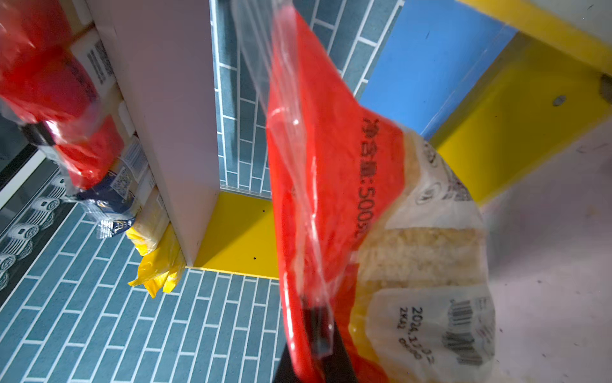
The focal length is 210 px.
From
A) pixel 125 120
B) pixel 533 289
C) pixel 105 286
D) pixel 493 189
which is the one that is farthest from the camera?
pixel 105 286

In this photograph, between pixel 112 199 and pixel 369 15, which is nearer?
pixel 112 199

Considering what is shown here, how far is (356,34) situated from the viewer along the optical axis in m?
0.385

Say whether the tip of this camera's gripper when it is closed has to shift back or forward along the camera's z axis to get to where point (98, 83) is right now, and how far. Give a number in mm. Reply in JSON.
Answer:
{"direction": "forward", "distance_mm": 63}

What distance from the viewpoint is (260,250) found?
0.524m

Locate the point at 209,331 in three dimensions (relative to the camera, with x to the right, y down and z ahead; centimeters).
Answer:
(-28.2, 33.7, 59.6)

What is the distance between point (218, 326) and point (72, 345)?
12.52 inches

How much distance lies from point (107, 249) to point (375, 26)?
84.3 centimetres

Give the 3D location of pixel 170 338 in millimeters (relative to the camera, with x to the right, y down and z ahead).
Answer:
(-370, 338, 564)

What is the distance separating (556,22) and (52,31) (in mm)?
307

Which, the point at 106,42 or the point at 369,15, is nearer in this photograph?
the point at 106,42

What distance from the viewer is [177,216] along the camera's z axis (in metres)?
0.329

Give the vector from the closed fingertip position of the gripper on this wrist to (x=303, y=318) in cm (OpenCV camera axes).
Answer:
(-0.1, -1.6, -2.7)

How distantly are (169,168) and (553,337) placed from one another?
1.438ft

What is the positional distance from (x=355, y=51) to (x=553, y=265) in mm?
406

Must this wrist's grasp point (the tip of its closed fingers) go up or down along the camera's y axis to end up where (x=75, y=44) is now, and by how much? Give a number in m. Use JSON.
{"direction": "up", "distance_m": 0.142}

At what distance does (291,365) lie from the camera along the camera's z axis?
0.209ft

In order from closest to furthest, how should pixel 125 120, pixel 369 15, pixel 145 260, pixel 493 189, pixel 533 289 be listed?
pixel 125 120, pixel 533 289, pixel 493 189, pixel 145 260, pixel 369 15

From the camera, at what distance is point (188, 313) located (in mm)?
601

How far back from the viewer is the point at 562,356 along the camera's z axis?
0.619ft

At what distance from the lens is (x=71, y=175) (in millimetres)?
168

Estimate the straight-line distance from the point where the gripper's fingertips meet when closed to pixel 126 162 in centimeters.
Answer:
22.0

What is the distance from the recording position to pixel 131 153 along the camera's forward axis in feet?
0.684

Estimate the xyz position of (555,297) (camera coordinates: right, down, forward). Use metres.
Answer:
(0.228, 0.084, 0.201)

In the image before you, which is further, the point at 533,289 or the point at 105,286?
the point at 105,286

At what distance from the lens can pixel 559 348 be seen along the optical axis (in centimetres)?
19.1

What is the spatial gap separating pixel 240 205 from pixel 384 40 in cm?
46.7
